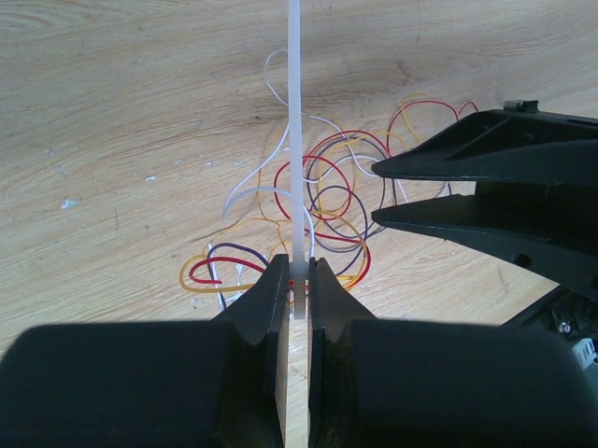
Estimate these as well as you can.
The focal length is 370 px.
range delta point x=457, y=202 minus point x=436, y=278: -21.5cm
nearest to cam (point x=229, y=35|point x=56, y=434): point x=56, y=434
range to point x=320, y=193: 37.9cm
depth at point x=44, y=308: 28.6cm
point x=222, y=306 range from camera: 33.9cm
